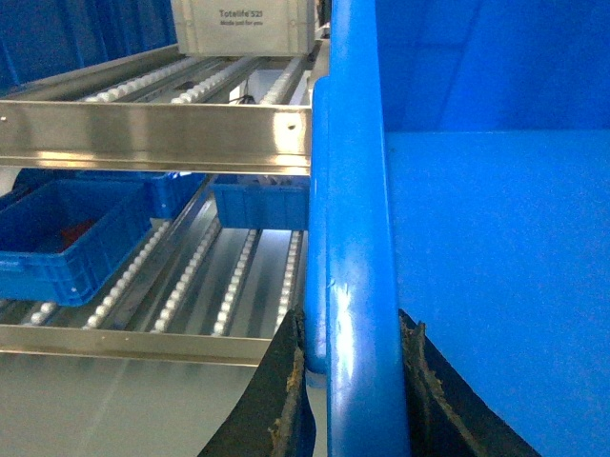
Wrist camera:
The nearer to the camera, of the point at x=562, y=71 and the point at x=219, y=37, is the point at x=562, y=71.
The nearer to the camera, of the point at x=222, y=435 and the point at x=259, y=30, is the point at x=222, y=435.
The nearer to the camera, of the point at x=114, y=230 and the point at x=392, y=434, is the point at x=392, y=434.
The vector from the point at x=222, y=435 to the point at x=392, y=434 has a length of 2.9cm.
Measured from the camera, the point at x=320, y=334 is 7.9cm away.
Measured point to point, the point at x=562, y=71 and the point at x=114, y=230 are 110.1cm apart.
